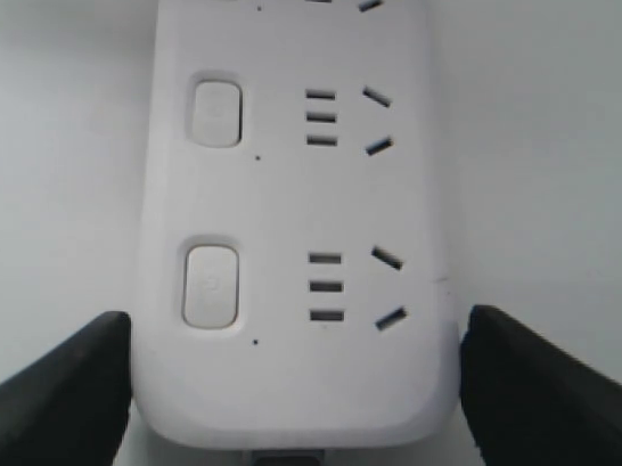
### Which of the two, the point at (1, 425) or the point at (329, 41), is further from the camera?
point at (329, 41)

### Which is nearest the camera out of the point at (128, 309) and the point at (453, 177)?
point at (128, 309)

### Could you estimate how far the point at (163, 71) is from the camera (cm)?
13.3

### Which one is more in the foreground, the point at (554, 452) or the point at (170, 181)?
point at (554, 452)

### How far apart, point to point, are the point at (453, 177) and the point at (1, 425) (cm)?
13.5

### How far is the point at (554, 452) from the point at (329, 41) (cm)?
10.9

